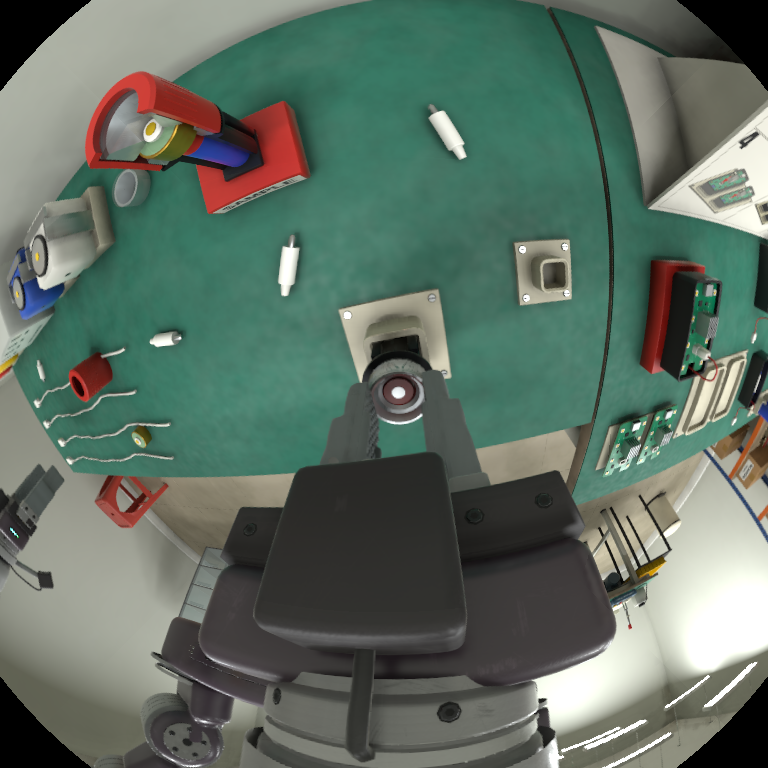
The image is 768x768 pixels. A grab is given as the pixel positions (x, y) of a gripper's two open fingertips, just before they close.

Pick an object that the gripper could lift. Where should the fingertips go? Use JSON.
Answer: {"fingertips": [[270, 262], [312, 267]]}

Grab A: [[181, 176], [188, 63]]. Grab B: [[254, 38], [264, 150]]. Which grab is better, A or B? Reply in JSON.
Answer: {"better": "A", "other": "misses"}

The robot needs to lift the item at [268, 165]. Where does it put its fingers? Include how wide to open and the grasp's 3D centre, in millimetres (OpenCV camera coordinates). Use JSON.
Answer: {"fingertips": [[110, 188], [241, 72]], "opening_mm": 86, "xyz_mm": [-96, -110, 65]}

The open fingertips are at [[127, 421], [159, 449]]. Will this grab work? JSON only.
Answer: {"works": true}

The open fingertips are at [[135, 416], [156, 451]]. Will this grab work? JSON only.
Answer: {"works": true}

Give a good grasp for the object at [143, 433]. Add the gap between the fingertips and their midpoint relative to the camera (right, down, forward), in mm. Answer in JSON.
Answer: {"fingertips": [[132, 418], [157, 448]], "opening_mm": 55, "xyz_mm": [-319, 66, 293]}

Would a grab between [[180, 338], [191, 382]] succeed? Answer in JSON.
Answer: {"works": false, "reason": "finger_hits_object"}

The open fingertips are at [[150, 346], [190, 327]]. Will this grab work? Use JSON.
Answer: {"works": true}

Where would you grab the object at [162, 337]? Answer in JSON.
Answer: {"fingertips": [[164, 320], [172, 352]]}

